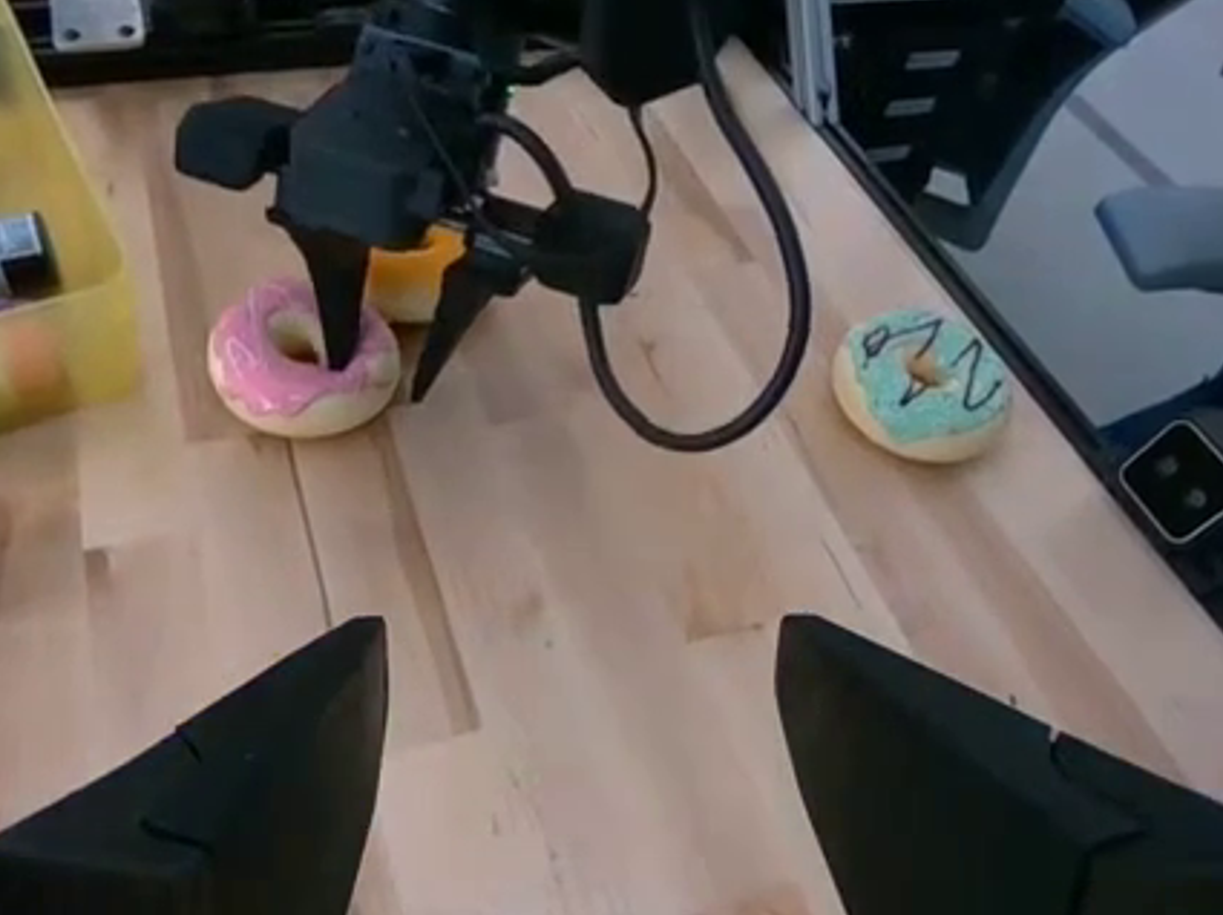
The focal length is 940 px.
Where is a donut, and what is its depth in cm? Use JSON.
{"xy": [916, 372], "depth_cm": 42.5}
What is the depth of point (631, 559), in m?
0.38
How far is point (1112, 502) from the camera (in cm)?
42.4
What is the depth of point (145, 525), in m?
0.37
